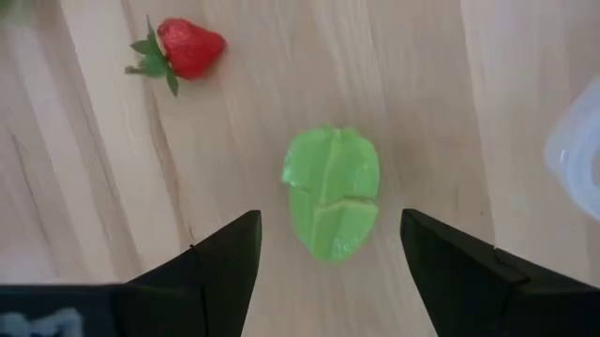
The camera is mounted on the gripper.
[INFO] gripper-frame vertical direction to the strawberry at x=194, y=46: Up
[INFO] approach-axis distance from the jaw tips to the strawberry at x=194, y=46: 8 centimeters
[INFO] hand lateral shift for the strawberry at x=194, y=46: Left by 7 centimeters
